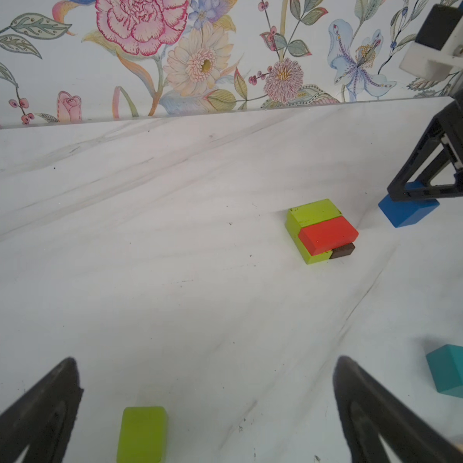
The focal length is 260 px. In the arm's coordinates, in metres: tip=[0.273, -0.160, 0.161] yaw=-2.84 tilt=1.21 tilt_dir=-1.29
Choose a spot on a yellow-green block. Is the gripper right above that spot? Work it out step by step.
Yellow-green block: at (142, 438)
Spot straight below the gripper: (198, 433)
Error right in the image ≈ -0.038 m
Error up in the image ≈ -0.005 m
Image right, in the arm's axes = (cos(yaw), sin(yaw)) = (cos(-2.84), sin(-2.84)) = (-0.955, -0.297)
Image up, in the arm's axes = (-sin(yaw), cos(yaw)) = (0.297, -0.955)
Move = error right * image right + error up * image up = -0.038 * (-0.955, -0.297) + (-0.005) * (0.297, -0.955) = (0.035, 0.016) m
Target = tip + move = (0.273, -0.160) + (0.035, 0.016) = (0.308, -0.144) m
Length of the move = sqrt(0.035^2 + 0.016^2) = 0.038 m
Lined up (within 0.02 m)? 0.038 >= 0.02, so no
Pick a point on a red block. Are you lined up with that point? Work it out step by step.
Red block: at (333, 234)
Spot straight below the gripper: (198, 433)
Error right in the image ≈ 0.154 m
Error up in the image ≈ 0.169 m
Image right, in the arm's axes = (cos(yaw), sin(yaw)) = (cos(-2.84), sin(-2.84)) = (-0.955, -0.297)
Image up, in the arm's axes = (-sin(yaw), cos(yaw)) = (0.297, -0.955)
Move = error right * image right + error up * image up = 0.154 * (-0.955, -0.297) + 0.169 * (0.297, -0.955) = (-0.097, -0.207) m
Target = tip + move = (0.273, -0.160) + (-0.097, -0.207) = (0.176, -0.367) m
Length of the move = sqrt((-0.097)^2 + (-0.207)^2) = 0.229 m
Lined up (within 0.02 m)? 0.229 >= 0.02, so no
